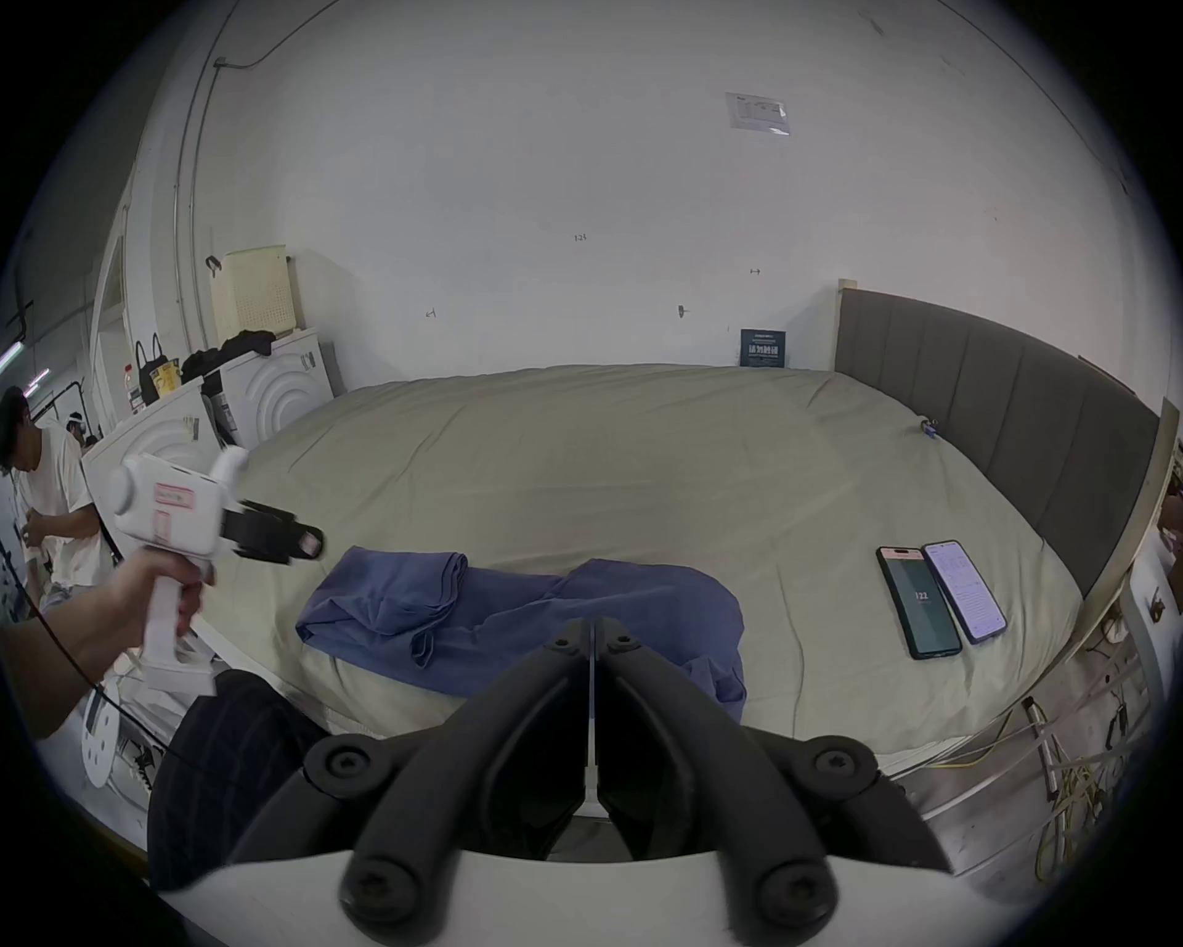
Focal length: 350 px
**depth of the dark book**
Approximately 1140 mm.

